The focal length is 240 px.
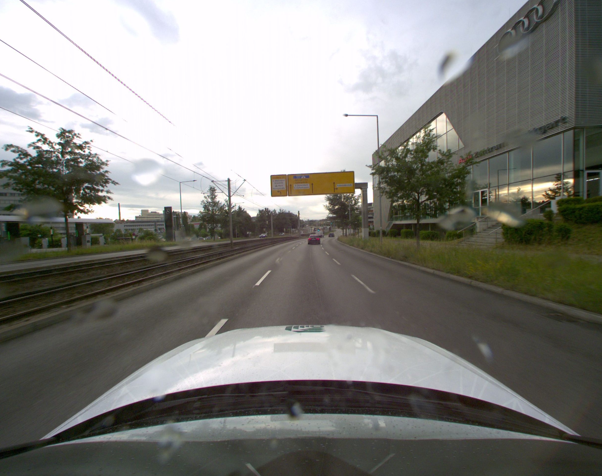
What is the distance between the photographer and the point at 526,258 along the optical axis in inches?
314

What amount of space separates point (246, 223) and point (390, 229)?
159 feet

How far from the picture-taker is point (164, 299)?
5.68 m

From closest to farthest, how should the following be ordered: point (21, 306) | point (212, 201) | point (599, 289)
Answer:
point (599, 289), point (21, 306), point (212, 201)

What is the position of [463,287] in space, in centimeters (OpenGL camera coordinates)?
(461, -139, -679)

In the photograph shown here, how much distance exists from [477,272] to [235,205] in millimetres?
67696

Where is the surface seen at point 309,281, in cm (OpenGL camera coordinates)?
(26, -140, -787)

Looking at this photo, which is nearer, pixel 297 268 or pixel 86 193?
pixel 297 268

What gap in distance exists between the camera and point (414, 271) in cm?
978

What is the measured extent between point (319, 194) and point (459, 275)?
2175 centimetres

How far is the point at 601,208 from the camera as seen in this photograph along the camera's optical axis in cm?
1155

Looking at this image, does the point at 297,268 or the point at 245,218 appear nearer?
the point at 297,268

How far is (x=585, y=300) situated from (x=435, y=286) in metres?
2.78

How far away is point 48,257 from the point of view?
20326mm

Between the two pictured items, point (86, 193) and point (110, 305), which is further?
point (86, 193)

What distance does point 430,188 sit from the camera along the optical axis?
12645 millimetres

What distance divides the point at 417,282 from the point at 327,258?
26.0 feet

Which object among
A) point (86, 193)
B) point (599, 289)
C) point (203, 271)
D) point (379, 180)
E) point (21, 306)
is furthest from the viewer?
point (86, 193)

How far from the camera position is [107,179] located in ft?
79.9

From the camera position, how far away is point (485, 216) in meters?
18.8

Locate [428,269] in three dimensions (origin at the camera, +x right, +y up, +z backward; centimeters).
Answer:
(518, -127, -974)

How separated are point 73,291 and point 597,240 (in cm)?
2068

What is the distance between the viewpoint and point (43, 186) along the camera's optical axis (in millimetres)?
20229
